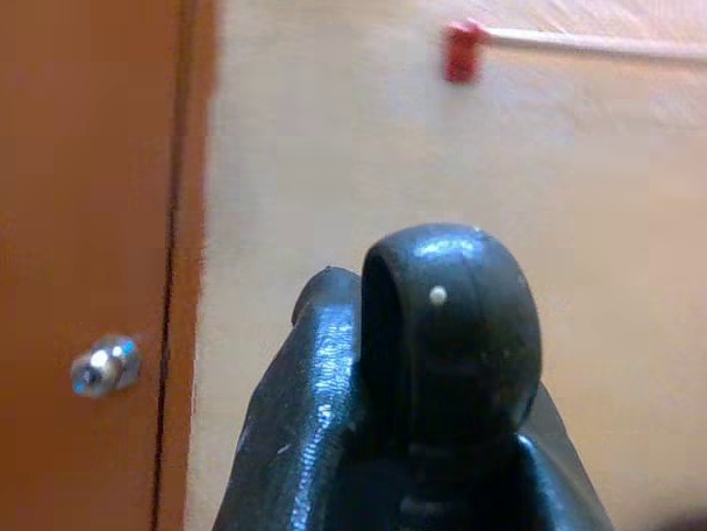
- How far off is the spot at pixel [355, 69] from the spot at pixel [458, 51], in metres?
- It's about 0.114 metres.
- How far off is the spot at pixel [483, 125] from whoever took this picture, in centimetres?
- It's 52.1 centimetres away.
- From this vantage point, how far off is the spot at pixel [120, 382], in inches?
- Roughly 20.3 inches from the viewpoint.
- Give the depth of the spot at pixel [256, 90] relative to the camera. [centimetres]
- I'd say 52.7 centimetres.
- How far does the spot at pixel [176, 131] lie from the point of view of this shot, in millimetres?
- 514 millimetres or so.
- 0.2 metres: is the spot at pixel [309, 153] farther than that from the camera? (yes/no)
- Yes
